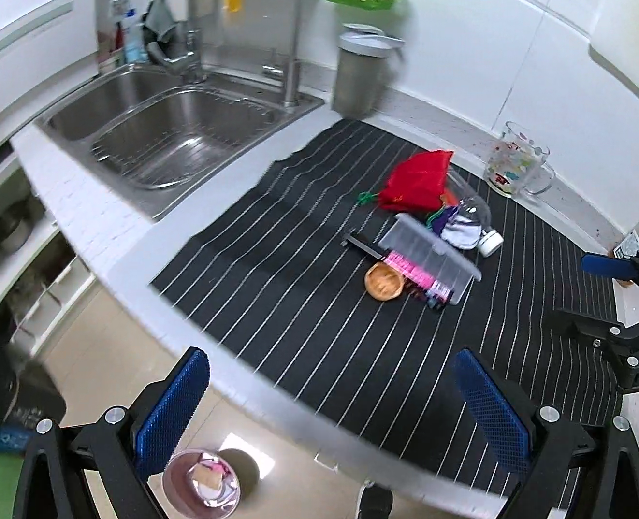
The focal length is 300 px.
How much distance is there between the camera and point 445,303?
0.281m

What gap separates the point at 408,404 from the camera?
0.227 meters

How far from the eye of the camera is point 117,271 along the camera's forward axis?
26.7 centimetres

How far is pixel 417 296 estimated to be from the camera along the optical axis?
28.6 cm

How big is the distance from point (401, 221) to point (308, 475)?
0.921 metres

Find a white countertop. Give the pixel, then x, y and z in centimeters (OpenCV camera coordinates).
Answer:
[87,211], at (-31.6, -6.7, 30.9)

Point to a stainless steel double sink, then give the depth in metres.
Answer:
(174, 129), 0.585 metres

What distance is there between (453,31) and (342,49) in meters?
0.194

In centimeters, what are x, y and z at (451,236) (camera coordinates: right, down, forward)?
(14.2, -2.6, 30.0)

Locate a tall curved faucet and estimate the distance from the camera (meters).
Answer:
(291, 82), 0.471 meters

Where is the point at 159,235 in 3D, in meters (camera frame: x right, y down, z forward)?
(-0.180, -0.028, 0.299)

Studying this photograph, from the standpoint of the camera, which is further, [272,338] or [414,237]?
[414,237]

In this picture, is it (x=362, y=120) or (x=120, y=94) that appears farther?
(x=120, y=94)

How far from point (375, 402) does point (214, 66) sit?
81.5 cm

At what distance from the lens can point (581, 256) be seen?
375mm

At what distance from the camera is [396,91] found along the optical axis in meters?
0.481

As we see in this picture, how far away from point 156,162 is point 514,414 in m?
0.716

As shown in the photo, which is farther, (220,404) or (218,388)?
(220,404)

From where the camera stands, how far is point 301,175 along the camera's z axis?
359mm

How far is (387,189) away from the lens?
0.356 m
